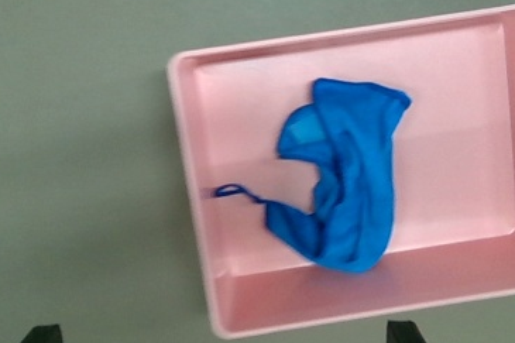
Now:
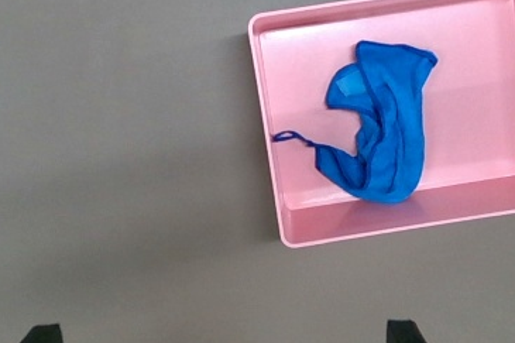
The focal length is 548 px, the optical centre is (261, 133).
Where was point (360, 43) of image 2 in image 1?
[318, 80]
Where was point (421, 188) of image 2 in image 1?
[390, 251]
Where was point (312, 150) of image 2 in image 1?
[261, 206]
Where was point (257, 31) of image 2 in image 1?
[190, 68]
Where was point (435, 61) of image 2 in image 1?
[408, 102]
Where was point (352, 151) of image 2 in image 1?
[307, 209]
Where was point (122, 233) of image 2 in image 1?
[33, 303]
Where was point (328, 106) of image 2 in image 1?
[278, 155]
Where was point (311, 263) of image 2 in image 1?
[260, 337]
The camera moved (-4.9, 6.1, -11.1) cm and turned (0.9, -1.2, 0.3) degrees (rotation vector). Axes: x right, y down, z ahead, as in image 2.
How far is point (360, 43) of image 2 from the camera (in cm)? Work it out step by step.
Same point in image 1: (318, 80)
Lens distortion: small
Without the rotation = (318, 80) rotated by (-0.9, 1.2, -0.3) degrees = (329, 88)
Disparity in y = 88 - 43 = 45 px
Pixels from centre = 88 - 133 = -45 px
Depth = (focal length * move down - pixels from centre * move ahead) / disparity = (548 * 6.1 - (-45) * (-11.1)) / 45 = (3342.8 - 499.5) / 45 = 2843.3 / 45 = 63.2 cm
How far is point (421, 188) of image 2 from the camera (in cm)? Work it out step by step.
Same point in image 1: (390, 251)
Lens distortion: small
Without the rotation = (390, 251) rotated by (-0.9, 1.2, -0.3) degrees = (403, 260)
Disparity in y = 260 - 188 = 72 px
Pixels from centre = 260 - 133 = 127 px
Depth = (focal length * move down - pixels from centre * move ahead) / disparity = (548 * 6.1 - 127 * (-11.1)) / 72 = (3342.8 - (-1409.7)) / 72 = 4752.5 / 72 = 66.0 cm
